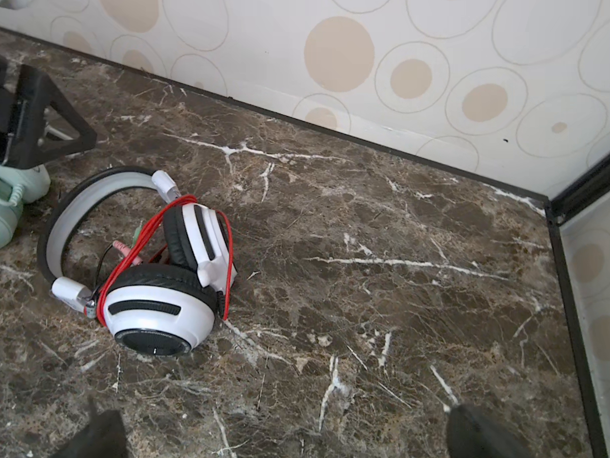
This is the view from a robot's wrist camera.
Q1. Does the spot at <186, 103> appear deeper in the image than the white headset near <163, 311>?
A1. Yes

Q2. Let me check the distance from the white headset near <163, 311> to the spot at <415, 107>. In meters, please.
A2. 0.458

Q3. Give an estimate of the distance between the spot at <134, 183> and the spot at <359, 299>. In meters, please.
A3. 0.304

